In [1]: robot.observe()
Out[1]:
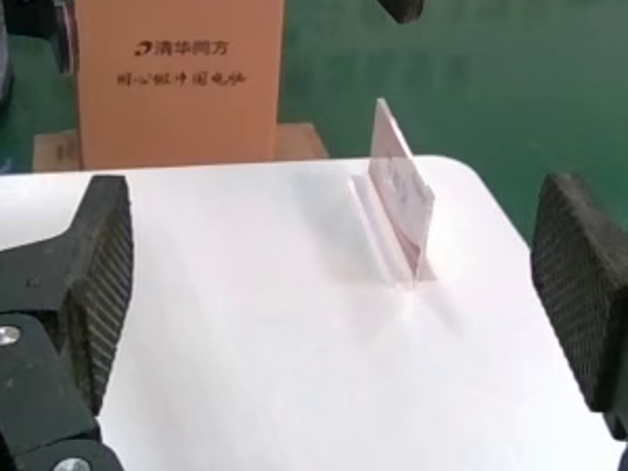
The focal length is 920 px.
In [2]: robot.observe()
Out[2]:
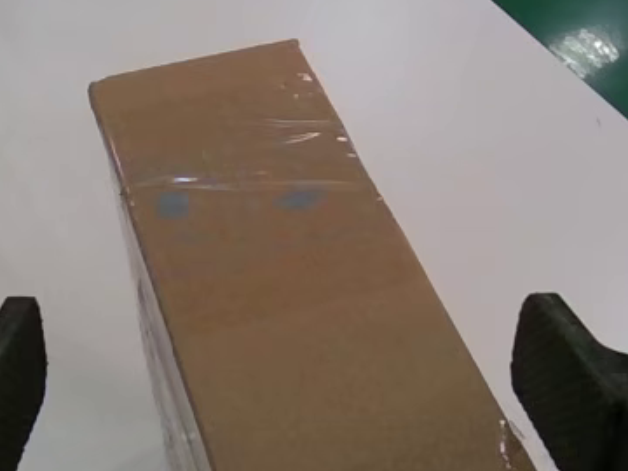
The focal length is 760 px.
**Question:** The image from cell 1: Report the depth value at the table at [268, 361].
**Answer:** 82.4 centimetres

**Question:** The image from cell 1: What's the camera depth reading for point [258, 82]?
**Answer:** 230.8 centimetres

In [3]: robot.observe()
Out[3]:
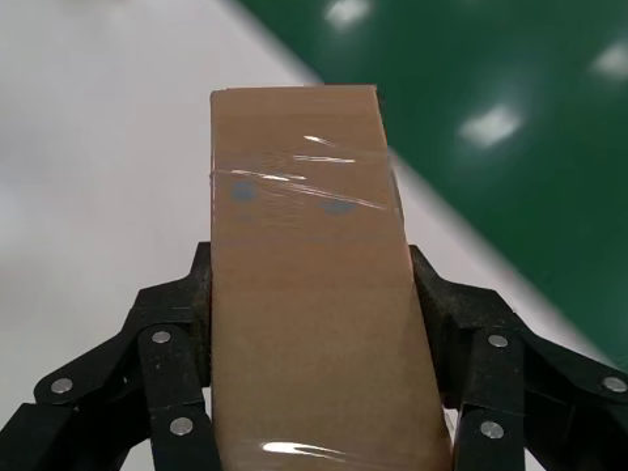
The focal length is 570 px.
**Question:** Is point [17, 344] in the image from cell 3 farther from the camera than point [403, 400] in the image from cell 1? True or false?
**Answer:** false

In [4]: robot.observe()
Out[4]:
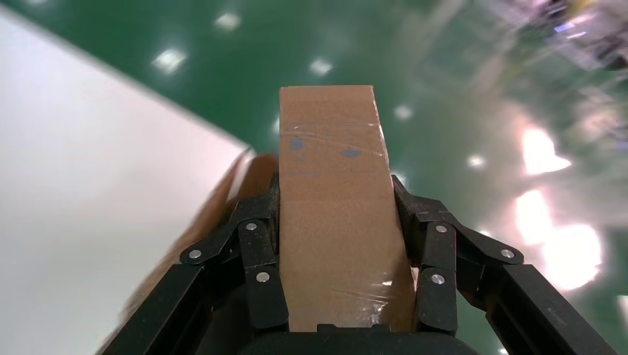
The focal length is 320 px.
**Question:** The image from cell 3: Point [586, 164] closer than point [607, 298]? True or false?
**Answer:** false

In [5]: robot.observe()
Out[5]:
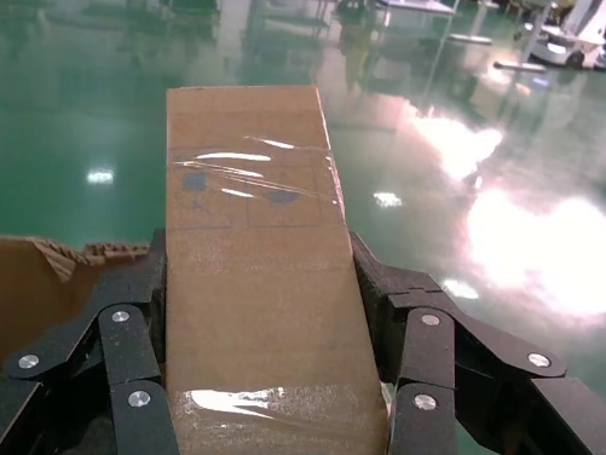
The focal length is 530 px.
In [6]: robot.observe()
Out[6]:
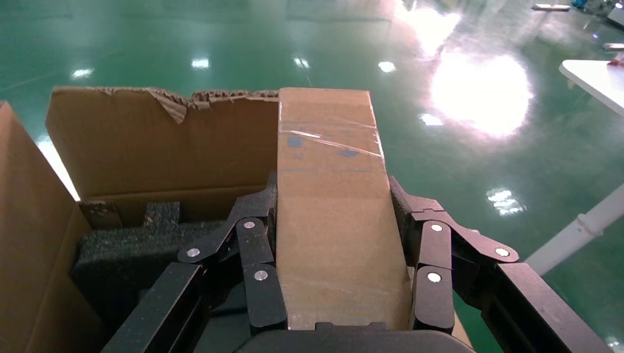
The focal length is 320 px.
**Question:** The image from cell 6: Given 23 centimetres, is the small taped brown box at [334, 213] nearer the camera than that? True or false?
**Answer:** true

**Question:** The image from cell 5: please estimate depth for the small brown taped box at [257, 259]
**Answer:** 14.4 centimetres

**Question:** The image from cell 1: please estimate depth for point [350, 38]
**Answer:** 360.8 centimetres

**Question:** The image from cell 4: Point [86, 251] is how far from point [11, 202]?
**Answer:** 14.5 centimetres

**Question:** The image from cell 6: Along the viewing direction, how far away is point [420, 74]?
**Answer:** 222.7 centimetres

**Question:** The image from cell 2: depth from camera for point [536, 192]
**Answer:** 48.9 centimetres

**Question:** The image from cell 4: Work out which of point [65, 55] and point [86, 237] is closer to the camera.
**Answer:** point [86, 237]

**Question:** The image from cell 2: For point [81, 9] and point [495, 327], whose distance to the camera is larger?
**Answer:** point [81, 9]

